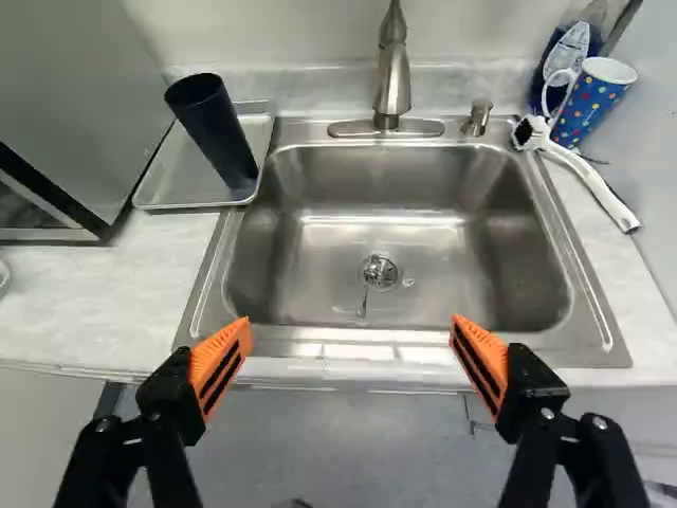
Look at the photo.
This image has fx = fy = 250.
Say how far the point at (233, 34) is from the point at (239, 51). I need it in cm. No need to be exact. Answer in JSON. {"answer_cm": 3}
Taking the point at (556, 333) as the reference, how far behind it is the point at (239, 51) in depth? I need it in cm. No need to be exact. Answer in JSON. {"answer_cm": 19}
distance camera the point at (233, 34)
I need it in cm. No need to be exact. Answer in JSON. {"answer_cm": 51}
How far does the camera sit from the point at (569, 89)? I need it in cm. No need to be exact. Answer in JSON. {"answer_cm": 45}
